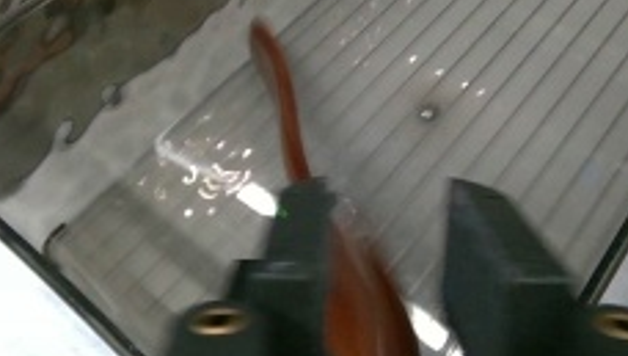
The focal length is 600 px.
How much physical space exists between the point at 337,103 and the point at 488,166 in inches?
2.41

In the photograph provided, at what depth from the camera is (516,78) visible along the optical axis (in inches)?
8.96

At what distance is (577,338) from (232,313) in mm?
40

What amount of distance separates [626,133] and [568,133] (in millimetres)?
20

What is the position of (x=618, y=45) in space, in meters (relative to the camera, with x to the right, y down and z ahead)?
(0.120, -0.052, 0.232)

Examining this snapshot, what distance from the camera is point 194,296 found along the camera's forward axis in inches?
7.54

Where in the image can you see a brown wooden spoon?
(370, 335)

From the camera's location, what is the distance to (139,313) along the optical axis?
19.0 cm

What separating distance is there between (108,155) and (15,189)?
0.036 metres

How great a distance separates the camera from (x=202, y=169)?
0.218 metres

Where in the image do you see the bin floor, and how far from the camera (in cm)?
[571,28], 23.9 cm

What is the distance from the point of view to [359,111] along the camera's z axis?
226mm

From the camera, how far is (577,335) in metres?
0.068

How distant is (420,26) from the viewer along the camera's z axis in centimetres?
24.7

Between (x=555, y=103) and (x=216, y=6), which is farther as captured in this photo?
(x=216, y=6)

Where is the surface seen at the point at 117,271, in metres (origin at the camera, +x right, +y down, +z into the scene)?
(-0.065, 0.031, 0.199)

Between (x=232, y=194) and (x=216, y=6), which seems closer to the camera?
(x=232, y=194)

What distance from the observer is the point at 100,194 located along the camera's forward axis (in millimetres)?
217

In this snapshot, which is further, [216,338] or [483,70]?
[483,70]
